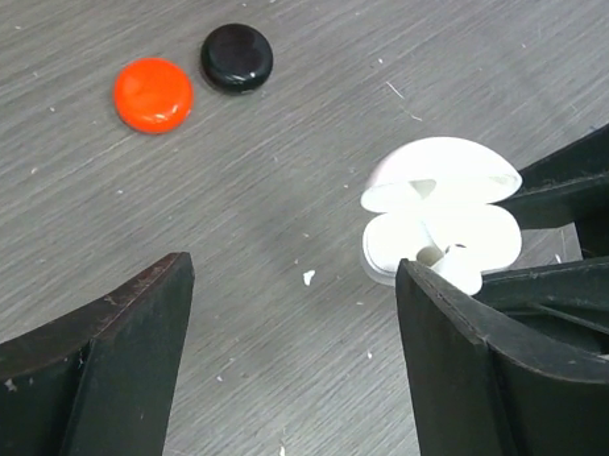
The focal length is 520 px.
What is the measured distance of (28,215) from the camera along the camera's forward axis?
309 millimetres

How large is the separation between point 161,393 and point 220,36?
0.904 feet

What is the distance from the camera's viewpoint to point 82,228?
0.314 meters

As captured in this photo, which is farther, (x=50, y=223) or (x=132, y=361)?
(x=50, y=223)

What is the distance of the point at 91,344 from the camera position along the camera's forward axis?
0.270ft

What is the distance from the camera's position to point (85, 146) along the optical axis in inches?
12.75

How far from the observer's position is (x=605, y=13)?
43.2cm

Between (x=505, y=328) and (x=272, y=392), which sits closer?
(x=505, y=328)

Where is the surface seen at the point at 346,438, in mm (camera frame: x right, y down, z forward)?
(25, 128, 318)

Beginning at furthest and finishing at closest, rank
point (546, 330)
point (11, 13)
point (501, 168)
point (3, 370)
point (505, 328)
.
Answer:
point (11, 13) > point (546, 330) > point (501, 168) > point (505, 328) > point (3, 370)

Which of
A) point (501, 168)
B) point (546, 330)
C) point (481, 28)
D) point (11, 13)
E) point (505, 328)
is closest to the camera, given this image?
point (505, 328)

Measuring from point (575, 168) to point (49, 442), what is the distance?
0.153 metres

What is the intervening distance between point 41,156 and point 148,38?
107mm

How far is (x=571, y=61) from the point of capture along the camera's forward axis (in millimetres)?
413

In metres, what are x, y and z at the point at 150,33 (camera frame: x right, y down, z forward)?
(-0.106, -0.134, 0.348)

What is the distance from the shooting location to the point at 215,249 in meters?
0.327

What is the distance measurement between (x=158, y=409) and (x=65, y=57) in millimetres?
292

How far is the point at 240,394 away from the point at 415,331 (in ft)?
0.687

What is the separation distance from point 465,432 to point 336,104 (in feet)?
0.983

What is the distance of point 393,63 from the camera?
381 millimetres

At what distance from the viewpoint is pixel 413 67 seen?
1.257ft

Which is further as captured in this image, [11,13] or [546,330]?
[11,13]

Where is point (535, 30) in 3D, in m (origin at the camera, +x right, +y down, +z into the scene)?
(0.188, -0.161, 0.414)
